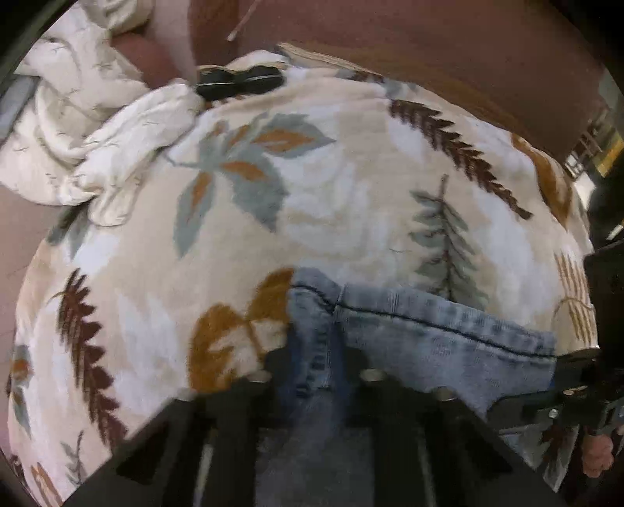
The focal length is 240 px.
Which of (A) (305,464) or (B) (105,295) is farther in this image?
(B) (105,295)

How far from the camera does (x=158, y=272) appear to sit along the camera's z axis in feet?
0.47

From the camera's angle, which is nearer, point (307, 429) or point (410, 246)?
point (307, 429)

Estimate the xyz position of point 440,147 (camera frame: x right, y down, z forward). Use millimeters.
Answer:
(136, -128, 202)

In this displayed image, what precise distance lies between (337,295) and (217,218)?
9.9 centimetres

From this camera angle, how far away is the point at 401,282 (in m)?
0.15

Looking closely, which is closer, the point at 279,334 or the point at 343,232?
the point at 279,334

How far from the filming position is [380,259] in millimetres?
152

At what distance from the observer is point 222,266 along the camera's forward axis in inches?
5.77

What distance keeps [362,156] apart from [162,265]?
182 mm

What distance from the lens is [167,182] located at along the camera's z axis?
0.17 m

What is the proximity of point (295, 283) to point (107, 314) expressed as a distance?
14.8 centimetres

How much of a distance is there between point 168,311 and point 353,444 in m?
0.14

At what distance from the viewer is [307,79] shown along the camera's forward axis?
233 millimetres

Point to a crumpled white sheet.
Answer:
[98, 148]

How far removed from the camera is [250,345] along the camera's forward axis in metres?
0.13

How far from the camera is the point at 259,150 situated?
0.19 m

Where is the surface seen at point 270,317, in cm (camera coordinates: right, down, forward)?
(-2.4, 2.8, 13.5)
